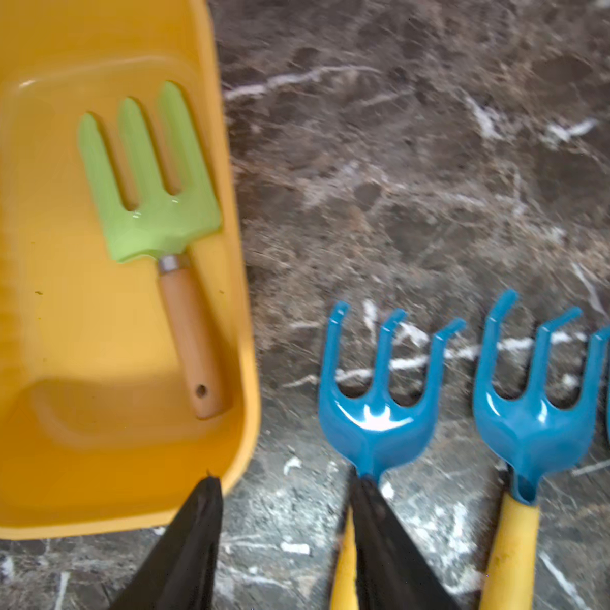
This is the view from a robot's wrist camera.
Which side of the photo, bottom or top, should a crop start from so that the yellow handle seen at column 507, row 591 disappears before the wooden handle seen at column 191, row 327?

Bottom

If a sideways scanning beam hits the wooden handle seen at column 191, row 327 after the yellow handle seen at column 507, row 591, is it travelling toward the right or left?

Left

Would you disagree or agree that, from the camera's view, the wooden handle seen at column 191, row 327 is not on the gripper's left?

Disagree

